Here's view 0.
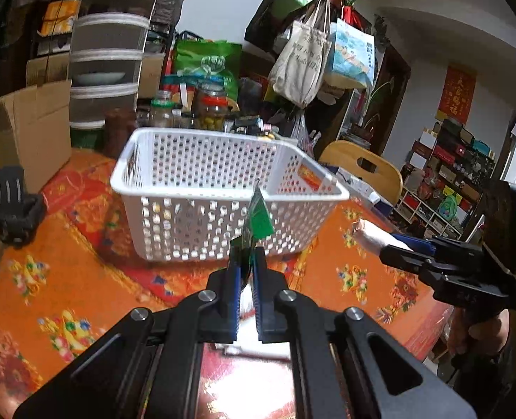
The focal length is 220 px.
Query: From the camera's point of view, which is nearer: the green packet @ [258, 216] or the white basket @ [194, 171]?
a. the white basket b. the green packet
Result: b. the green packet
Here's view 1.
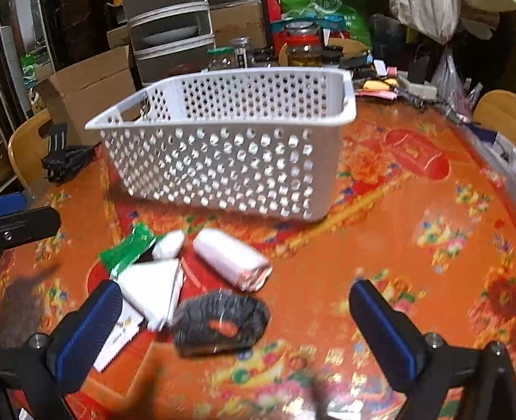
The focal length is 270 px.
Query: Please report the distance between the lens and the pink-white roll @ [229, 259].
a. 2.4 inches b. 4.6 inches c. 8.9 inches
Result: c. 8.9 inches
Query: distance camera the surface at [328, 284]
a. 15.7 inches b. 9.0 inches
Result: b. 9.0 inches
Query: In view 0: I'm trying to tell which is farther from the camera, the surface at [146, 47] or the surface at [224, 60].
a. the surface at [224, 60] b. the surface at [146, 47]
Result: a. the surface at [224, 60]
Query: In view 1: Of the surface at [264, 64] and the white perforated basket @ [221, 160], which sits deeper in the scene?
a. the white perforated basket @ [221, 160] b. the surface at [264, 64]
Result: b. the surface at [264, 64]
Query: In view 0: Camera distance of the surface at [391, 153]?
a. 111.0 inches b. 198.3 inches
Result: a. 111.0 inches
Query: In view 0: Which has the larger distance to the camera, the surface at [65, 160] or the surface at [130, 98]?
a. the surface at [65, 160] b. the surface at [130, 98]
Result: b. the surface at [130, 98]
